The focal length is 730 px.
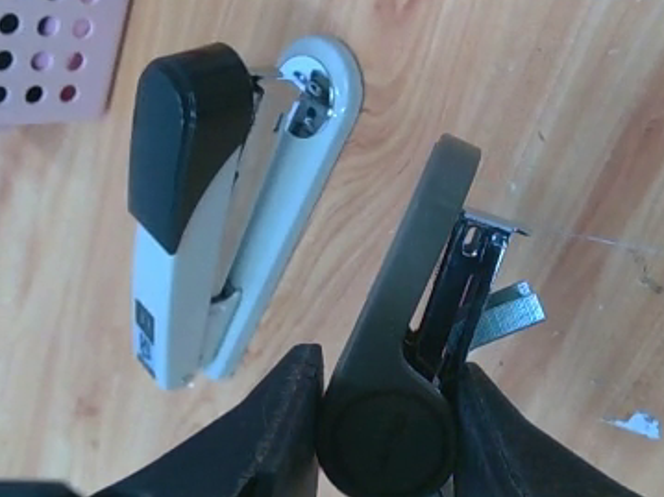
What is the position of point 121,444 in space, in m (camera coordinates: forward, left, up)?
(0.390, 0.112, -0.104)

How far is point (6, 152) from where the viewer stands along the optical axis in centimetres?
41.3

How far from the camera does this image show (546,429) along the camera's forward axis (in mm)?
225

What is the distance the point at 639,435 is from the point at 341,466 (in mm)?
121

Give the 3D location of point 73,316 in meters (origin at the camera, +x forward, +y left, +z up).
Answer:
(0.399, 0.138, -0.037)

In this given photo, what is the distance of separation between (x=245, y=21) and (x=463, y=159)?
0.607ft

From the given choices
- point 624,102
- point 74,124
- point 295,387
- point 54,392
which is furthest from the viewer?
point 54,392

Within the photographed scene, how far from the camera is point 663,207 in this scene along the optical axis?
19.1 cm

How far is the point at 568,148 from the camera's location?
0.206 meters

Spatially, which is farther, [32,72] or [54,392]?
[54,392]

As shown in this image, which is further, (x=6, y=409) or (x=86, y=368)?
(x=6, y=409)

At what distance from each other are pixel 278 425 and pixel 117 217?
27.5 cm

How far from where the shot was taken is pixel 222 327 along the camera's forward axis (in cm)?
30.0

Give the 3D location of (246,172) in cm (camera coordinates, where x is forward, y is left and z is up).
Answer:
(24.6, 2.8, 2.5)

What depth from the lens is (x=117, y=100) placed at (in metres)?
0.341

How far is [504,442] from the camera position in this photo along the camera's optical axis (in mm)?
93

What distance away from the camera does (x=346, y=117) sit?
25.0cm

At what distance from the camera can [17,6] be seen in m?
0.281

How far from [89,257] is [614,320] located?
26.9 centimetres

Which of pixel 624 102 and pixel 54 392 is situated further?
pixel 54 392

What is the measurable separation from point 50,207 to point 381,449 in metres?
0.316

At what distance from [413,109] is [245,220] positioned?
74 mm

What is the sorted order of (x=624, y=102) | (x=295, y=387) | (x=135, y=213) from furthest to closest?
(x=135, y=213)
(x=624, y=102)
(x=295, y=387)
